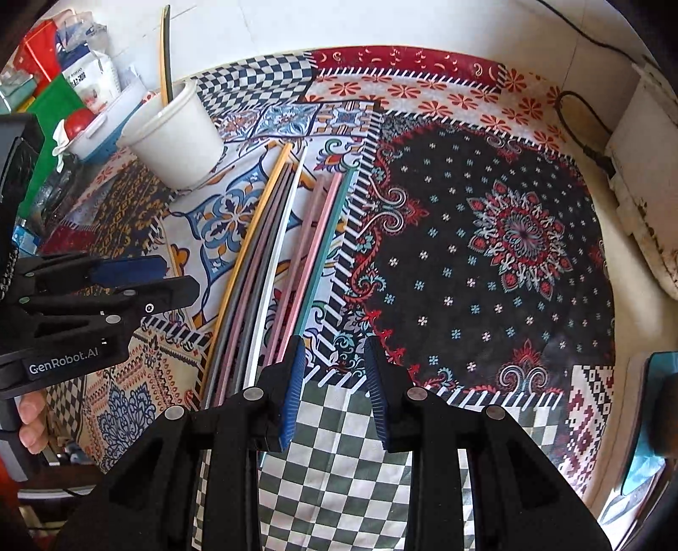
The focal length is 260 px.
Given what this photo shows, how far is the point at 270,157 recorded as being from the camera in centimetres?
22.9

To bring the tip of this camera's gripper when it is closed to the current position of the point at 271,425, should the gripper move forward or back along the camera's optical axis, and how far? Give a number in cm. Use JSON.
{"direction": "back", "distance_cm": 6.1}

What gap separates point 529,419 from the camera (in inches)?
4.75

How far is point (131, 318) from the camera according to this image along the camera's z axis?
0.099 metres

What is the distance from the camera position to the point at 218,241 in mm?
204

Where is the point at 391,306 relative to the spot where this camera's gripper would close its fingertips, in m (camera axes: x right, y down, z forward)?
(0.038, -0.019, 0.036)

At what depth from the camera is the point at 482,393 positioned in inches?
5.34

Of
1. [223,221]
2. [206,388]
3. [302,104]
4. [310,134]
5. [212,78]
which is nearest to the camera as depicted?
[206,388]

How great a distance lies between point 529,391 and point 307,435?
0.502 ft

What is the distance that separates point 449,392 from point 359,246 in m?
0.117

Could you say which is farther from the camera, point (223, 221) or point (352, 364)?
point (223, 221)

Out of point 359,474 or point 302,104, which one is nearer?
point 359,474

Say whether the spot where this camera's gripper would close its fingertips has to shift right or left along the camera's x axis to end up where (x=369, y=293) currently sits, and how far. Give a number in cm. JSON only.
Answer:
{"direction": "right", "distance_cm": 2.4}

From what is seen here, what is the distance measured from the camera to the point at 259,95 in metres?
0.279

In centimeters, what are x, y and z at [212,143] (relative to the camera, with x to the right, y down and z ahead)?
(-12.2, -14.0, 22.2)

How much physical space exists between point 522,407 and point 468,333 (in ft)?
0.228

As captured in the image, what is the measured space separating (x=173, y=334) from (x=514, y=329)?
257mm

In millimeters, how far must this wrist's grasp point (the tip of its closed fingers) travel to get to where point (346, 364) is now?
33

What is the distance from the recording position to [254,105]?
0.900 feet

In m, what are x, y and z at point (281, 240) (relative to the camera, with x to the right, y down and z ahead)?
(-0.037, -0.030, 0.192)

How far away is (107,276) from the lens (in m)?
0.125

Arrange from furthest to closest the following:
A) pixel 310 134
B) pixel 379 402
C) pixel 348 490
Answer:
pixel 310 134
pixel 348 490
pixel 379 402

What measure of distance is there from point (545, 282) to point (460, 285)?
7.7 cm

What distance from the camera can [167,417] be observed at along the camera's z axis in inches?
2.40

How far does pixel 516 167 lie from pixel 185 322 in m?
0.328

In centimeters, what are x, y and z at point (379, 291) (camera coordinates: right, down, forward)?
(3.2, 0.8, 17.0)

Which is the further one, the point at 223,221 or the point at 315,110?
the point at 315,110
